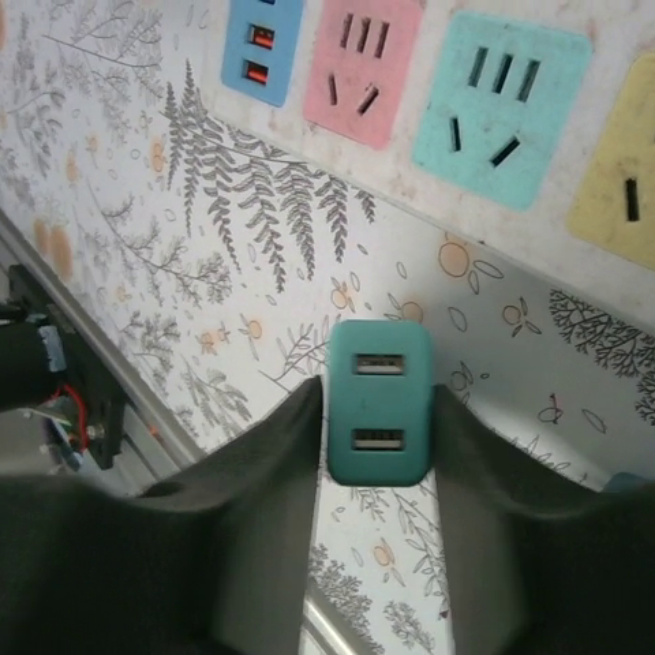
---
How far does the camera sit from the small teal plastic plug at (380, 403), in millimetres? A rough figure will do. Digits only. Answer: 128
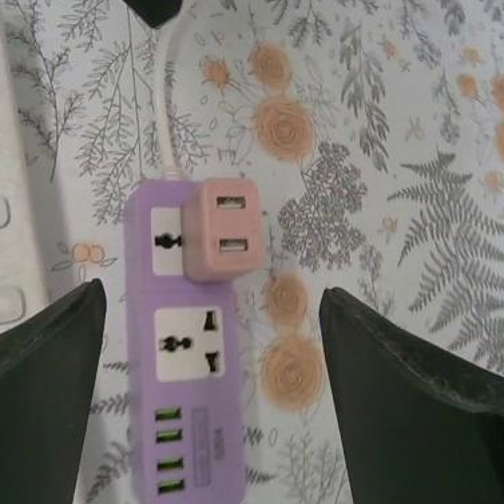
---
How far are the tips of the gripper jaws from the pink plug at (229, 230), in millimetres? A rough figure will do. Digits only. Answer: 73
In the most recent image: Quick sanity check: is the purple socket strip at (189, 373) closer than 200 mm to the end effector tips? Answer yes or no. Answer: Yes.
